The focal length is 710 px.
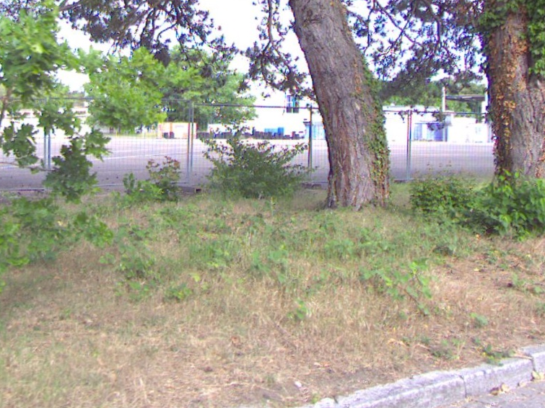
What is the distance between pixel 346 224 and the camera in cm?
834

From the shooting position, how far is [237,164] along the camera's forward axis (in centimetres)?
1435

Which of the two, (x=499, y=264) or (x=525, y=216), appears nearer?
(x=499, y=264)

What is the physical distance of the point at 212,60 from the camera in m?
16.9

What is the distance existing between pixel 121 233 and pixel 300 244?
6.56ft

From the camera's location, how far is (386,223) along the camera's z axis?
8362 millimetres

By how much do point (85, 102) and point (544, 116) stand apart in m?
6.60

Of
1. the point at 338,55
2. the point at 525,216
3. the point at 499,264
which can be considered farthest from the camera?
the point at 338,55

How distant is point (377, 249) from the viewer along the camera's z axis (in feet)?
23.1

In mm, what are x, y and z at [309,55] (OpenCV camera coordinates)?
(503, -2033, 10284)

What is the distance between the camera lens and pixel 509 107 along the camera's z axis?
923 cm

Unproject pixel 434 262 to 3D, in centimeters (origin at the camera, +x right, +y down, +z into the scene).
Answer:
(142, 48, 704)

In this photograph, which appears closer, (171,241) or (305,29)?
(171,241)

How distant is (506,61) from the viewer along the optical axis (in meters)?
9.23

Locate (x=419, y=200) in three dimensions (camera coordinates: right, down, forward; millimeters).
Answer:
(1735, -63, 9316)

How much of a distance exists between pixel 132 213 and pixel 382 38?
8400 millimetres

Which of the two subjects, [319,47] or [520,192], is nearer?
[520,192]

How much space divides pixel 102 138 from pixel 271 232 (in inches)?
158

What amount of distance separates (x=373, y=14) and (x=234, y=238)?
9.36 meters

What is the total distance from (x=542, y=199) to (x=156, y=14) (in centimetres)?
1099

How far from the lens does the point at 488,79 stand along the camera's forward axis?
9420 millimetres

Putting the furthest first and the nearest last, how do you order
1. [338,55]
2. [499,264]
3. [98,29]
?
[98,29] > [338,55] > [499,264]

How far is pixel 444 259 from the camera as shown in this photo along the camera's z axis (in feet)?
23.8
